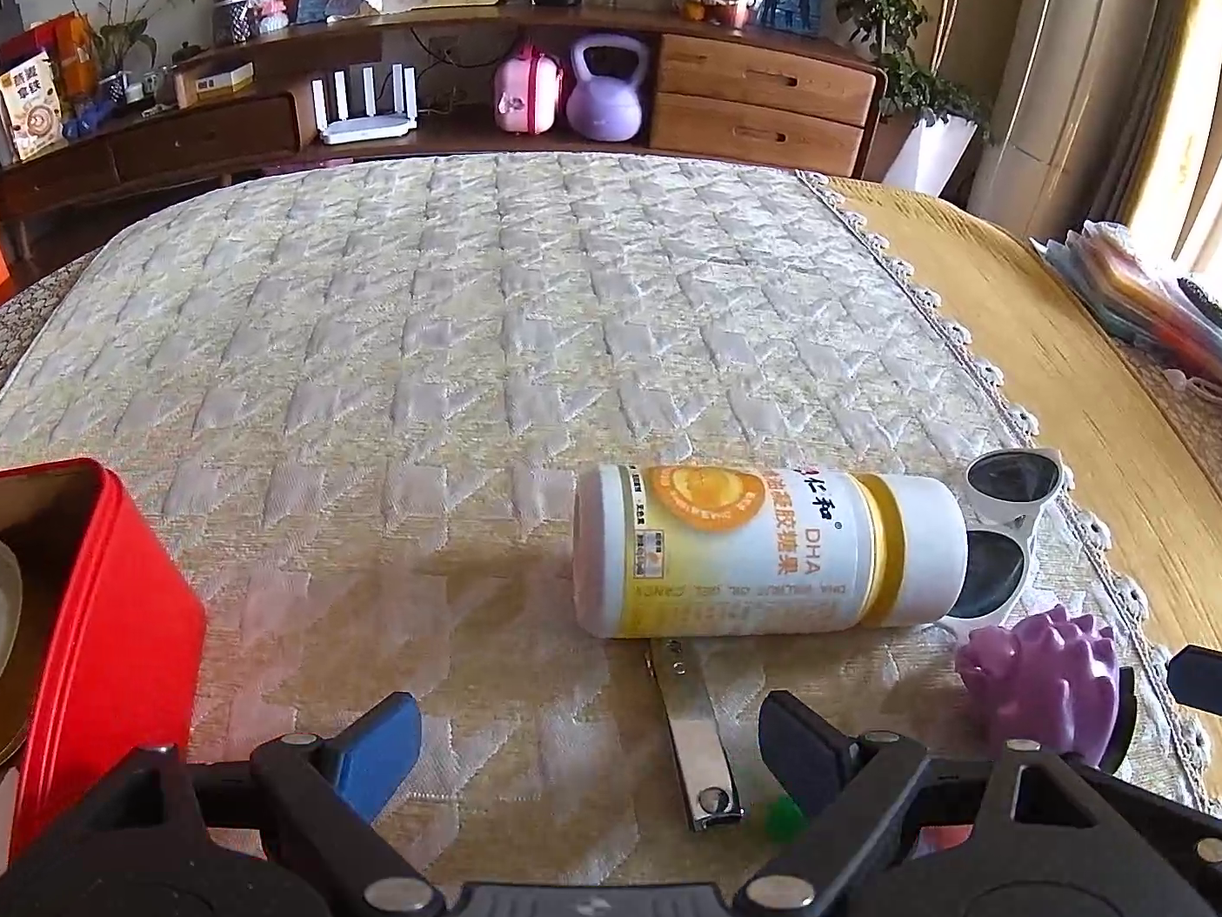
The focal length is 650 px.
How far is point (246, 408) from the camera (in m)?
0.230
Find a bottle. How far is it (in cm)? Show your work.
Location: (768, 552)
Edges: (770, 471), (770, 632)
Span in pixels = 632 - 471 = 161 px
Actual span ≈ 4.1 cm
Distance from the camera = focal length · actual span / span in pixels = 650 · 4.1 / 161 = 16.6 cm
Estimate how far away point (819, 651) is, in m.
0.181
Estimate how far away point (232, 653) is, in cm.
16.8
